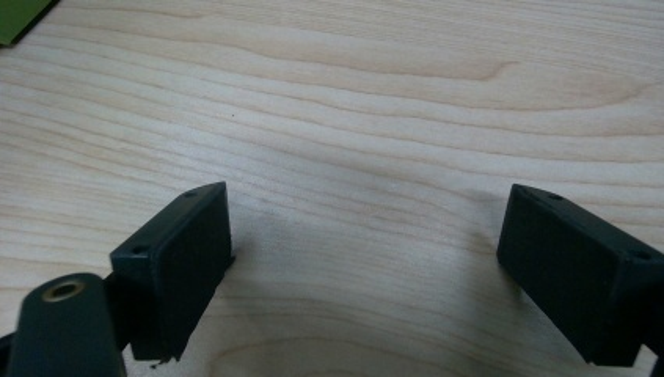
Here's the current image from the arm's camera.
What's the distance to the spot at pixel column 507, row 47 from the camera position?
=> 14.1 centimetres.
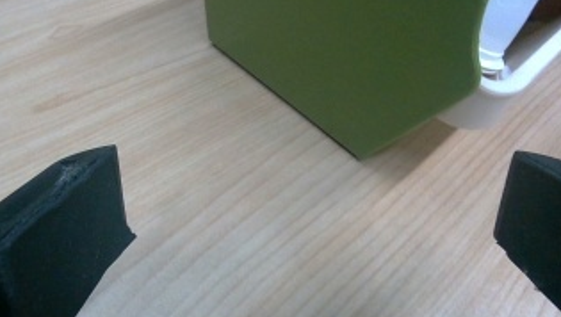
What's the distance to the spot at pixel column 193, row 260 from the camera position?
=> 14.9 centimetres.
